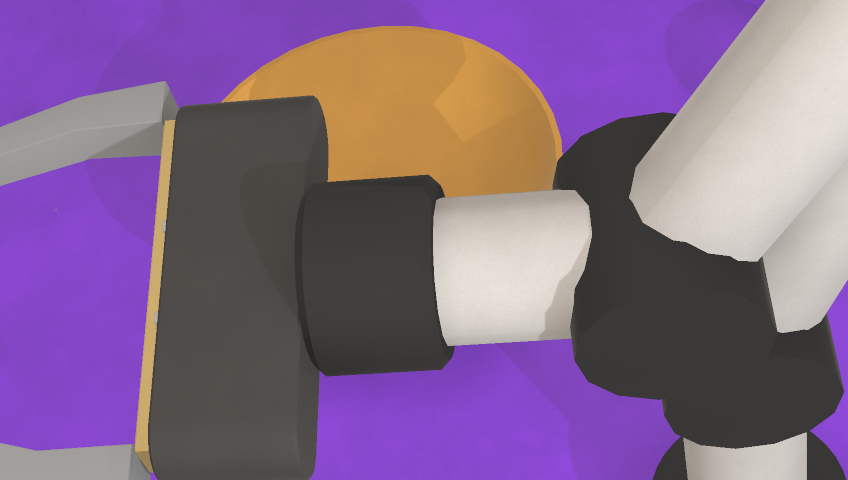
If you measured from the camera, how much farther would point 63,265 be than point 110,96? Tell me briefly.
306 mm farther.
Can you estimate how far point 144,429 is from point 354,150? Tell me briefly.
392 mm
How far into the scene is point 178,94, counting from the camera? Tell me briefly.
Somewhere near 1039 mm.
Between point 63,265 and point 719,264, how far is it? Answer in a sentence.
That's roughly 480 mm.
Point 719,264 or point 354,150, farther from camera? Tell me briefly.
point 354,150
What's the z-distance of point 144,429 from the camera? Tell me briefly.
About 615 mm from the camera.
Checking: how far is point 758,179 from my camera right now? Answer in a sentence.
That's 571 mm.
